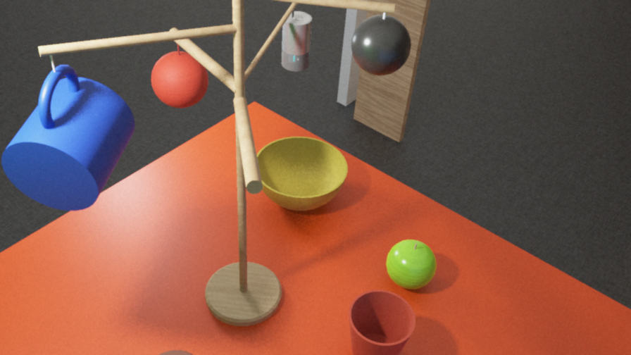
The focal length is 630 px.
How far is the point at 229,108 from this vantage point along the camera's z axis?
276.4 centimetres

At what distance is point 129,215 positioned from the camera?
3.226ft

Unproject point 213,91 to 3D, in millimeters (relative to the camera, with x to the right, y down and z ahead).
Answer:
(-464, -394, 2857)

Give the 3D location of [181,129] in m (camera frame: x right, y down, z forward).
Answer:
(-0.564, -0.203, 2.633)

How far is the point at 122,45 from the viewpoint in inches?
21.91

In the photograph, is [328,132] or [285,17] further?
[328,132]

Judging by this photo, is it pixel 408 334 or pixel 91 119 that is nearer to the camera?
pixel 91 119

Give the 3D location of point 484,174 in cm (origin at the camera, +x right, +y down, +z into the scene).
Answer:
(68.7, -1.3, 254.0)

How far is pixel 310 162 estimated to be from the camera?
1071mm

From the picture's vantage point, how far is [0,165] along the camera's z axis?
7.849 ft

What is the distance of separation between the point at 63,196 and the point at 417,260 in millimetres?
482

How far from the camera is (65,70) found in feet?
1.828

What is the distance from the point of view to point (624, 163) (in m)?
2.655

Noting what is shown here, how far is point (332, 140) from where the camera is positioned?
2641 mm

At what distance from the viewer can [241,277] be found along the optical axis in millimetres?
847

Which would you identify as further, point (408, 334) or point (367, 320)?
point (367, 320)

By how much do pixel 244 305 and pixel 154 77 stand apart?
1.092ft

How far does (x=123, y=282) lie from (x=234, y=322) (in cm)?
17.6

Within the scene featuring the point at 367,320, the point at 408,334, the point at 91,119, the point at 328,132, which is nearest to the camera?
the point at 91,119

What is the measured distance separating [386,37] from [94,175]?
0.290 m

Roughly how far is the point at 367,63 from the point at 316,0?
0.074 meters

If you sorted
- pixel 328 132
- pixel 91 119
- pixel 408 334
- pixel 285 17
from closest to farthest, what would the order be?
pixel 91 119
pixel 285 17
pixel 408 334
pixel 328 132

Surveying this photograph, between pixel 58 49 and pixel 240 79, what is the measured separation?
178mm
